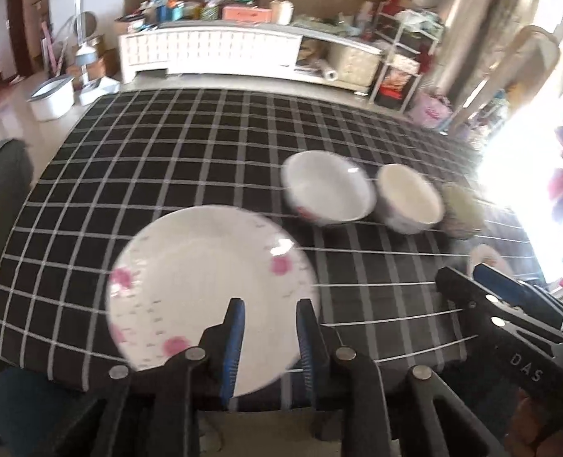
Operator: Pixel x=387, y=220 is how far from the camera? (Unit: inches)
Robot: Depth: 12.6 inches.
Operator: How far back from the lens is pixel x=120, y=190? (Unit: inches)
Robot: 11.6 inches.
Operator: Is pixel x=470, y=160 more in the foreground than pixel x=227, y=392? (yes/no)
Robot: no
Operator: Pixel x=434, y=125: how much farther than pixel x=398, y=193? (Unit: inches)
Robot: The gap is 47.4 inches.
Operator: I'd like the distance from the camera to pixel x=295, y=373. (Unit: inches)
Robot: About 8.5 inches from the camera.
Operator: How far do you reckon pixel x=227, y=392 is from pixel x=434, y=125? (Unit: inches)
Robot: About 82.0 inches apart.
